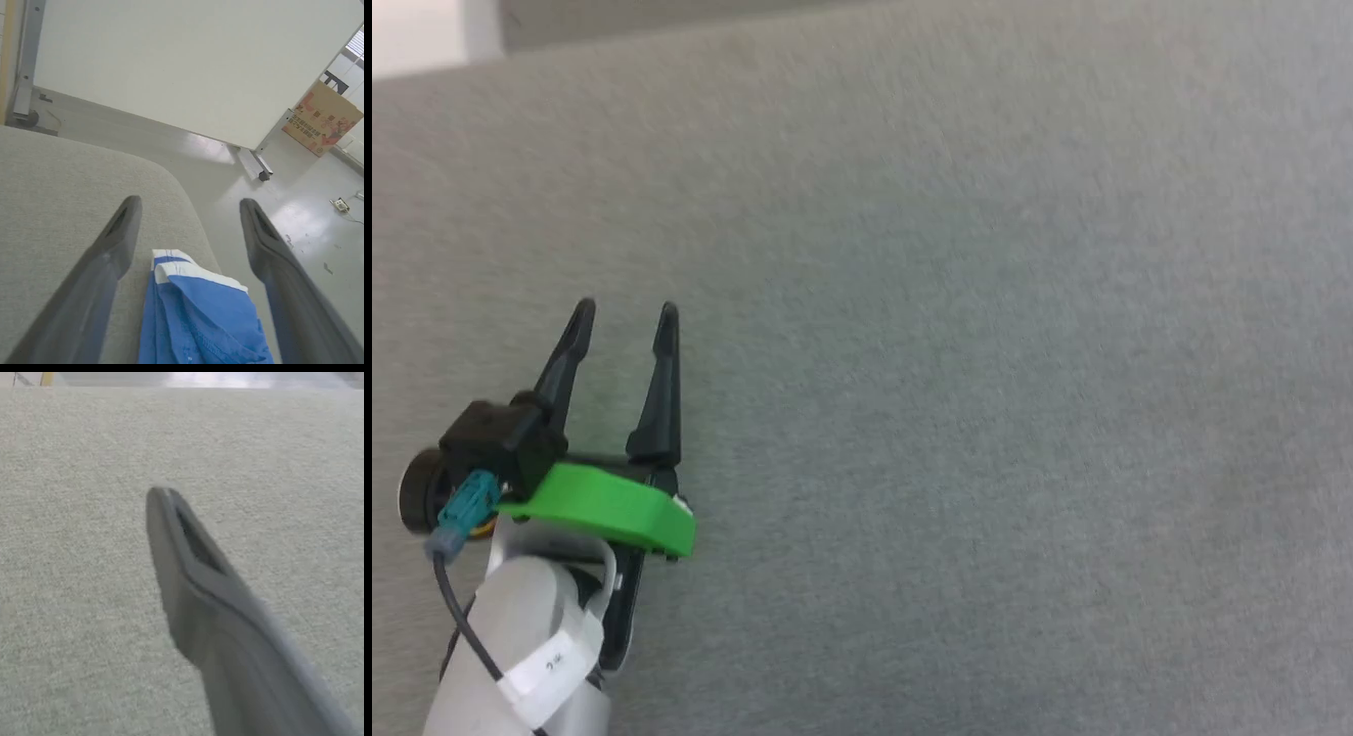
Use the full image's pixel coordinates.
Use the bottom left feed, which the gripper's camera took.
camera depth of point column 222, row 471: 28 centimeters.
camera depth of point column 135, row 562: 20 centimeters.
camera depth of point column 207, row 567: 9 centimeters.
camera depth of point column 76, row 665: 16 centimeters.
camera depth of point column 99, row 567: 19 centimeters.
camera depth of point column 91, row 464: 24 centimeters.
